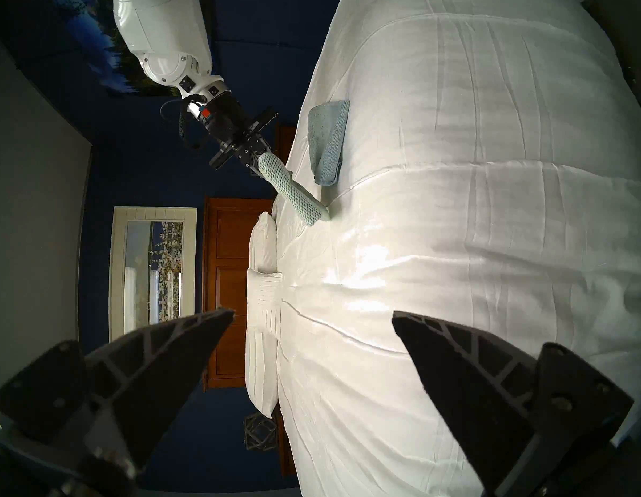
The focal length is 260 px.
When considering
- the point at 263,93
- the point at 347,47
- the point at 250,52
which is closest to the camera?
the point at 347,47

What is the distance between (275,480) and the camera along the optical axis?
2.128 m

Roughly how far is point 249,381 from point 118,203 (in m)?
1.885

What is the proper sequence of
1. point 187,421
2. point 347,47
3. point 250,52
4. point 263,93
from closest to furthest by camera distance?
point 347,47 < point 250,52 < point 263,93 < point 187,421

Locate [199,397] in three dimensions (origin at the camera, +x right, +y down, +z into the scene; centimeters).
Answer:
(-104.1, 129.4, 207.1)

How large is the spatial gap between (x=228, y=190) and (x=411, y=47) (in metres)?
2.175

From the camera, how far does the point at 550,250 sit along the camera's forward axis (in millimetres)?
233

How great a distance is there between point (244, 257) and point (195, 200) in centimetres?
67.6

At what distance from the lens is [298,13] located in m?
1.080

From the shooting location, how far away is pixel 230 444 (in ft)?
6.849

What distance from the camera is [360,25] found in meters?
0.371

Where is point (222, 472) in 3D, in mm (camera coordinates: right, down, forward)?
(-882, 2069, 2043)

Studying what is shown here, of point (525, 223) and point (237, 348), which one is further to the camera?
point (237, 348)

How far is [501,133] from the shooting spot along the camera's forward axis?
0.821 feet

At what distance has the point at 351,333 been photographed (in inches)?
15.52

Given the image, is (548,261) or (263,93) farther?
(263,93)

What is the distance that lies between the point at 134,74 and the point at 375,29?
1734 mm

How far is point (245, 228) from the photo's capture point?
2210mm

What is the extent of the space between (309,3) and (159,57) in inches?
44.26

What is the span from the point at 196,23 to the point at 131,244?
2292 millimetres

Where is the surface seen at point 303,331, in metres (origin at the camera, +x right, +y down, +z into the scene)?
(-0.045, 0.227, 0.707)

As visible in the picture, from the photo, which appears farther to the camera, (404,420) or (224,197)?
(224,197)

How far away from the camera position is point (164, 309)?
2.078 m
